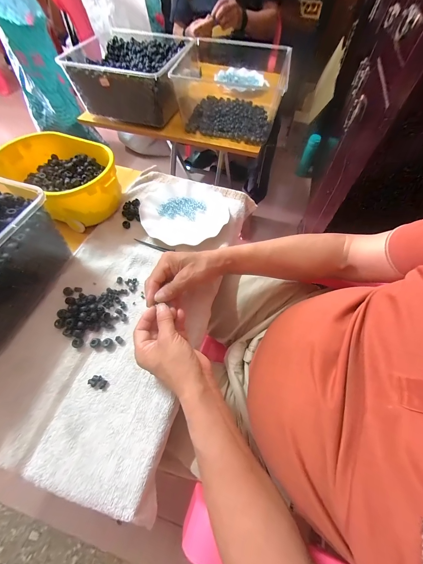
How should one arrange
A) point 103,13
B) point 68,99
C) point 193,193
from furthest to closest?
point 68,99, point 103,13, point 193,193

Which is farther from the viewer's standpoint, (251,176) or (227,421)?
(251,176)

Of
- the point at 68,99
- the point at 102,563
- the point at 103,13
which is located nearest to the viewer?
the point at 102,563

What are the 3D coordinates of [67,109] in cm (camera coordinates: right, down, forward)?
(-76.3, -91.6, 118.8)

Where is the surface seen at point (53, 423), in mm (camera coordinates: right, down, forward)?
(-217, 195, 308)

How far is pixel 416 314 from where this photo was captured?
0.665ft

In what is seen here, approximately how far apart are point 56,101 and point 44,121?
20.2 cm

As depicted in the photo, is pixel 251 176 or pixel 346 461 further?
pixel 251 176

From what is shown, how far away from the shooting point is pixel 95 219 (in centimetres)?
45.9

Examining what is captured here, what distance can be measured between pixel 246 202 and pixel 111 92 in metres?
0.50

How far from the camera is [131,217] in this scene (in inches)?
19.45

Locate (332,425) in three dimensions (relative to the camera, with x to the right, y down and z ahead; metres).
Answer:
(0.117, 0.139, 0.212)

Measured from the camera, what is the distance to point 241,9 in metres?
0.83

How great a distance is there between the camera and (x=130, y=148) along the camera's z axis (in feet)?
4.74

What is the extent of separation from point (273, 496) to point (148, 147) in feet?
5.45

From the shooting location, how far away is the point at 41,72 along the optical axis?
3.390 ft

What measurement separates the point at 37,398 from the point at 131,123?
76.1 cm

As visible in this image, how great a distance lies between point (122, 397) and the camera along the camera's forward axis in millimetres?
324

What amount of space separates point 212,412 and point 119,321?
0.710 feet

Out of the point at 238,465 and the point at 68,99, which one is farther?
the point at 68,99

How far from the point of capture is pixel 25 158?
0.48 metres

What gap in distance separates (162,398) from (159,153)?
152.4 cm

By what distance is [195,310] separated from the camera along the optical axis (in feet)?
1.31
